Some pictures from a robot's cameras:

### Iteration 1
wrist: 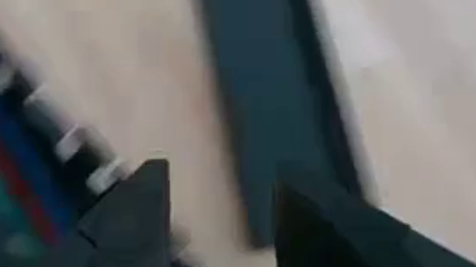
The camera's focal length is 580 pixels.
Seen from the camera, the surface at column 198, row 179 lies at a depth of 20.7 cm.
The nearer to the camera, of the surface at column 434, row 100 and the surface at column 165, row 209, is the surface at column 165, row 209.
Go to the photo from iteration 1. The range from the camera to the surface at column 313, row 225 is 8.4 cm.

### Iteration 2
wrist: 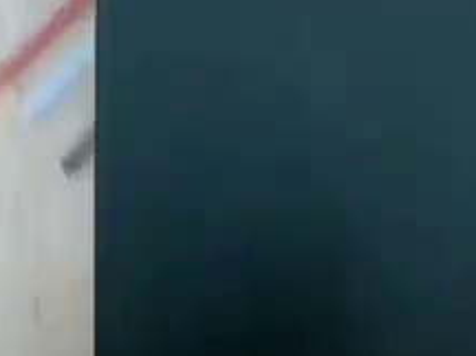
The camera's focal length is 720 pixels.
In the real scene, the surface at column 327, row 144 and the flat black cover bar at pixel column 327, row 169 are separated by 0.3 cm, point to point.

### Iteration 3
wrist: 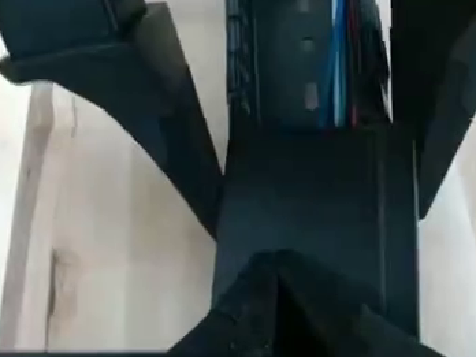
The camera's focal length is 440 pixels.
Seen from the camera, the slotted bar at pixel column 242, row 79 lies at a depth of 12.3 cm.
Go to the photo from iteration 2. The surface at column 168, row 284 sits 7.3 cm from the camera.
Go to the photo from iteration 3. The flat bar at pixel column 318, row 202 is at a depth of 10.7 cm.
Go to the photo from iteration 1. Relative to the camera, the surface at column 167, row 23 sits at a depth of 22.2 cm.
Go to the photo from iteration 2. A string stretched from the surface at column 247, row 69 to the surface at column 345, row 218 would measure 1.9 cm.
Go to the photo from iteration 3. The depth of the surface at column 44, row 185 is 15.3 cm.
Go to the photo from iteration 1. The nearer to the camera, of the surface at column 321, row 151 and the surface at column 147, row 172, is the surface at column 147, row 172.
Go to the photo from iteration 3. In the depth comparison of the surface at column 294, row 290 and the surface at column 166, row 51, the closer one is the surface at column 294, row 290.
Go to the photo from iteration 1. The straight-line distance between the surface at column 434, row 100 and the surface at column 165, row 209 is 21.1 cm.
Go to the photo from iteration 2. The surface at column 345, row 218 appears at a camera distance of 7.3 cm.
